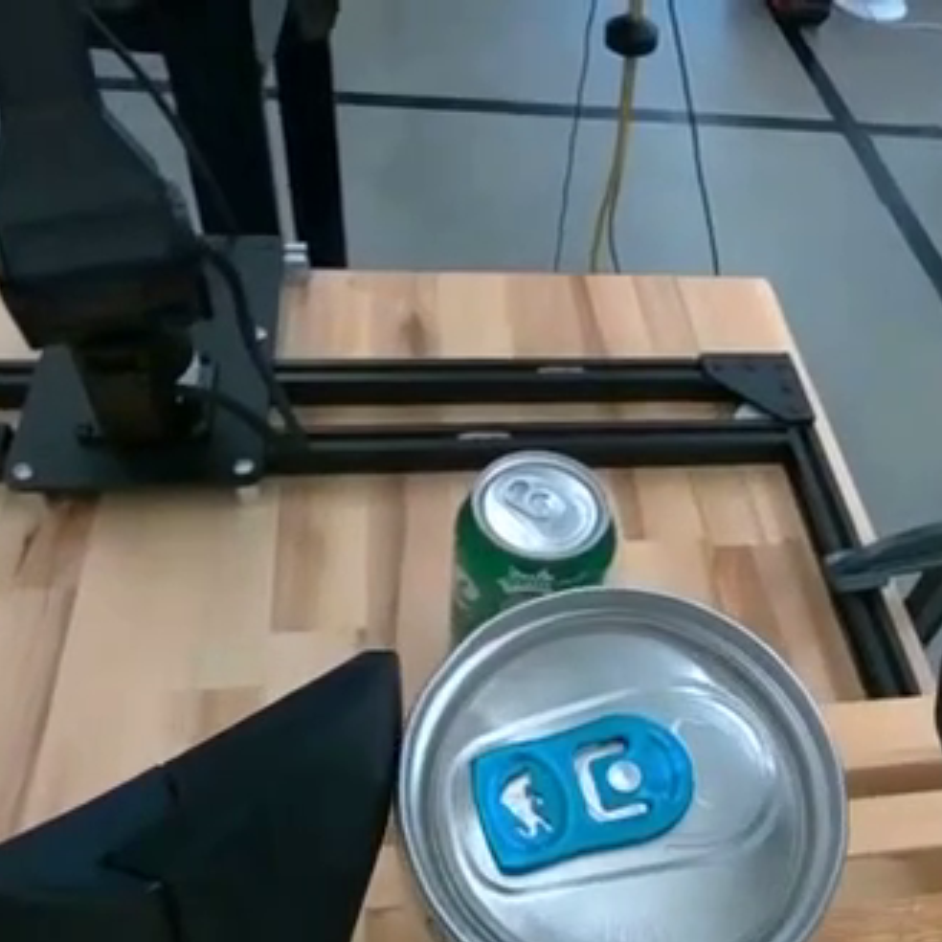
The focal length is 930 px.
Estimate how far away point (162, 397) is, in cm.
47.0
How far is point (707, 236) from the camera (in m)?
2.241
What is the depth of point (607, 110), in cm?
251.2
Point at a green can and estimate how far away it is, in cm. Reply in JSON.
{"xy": [532, 527], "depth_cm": 36.0}
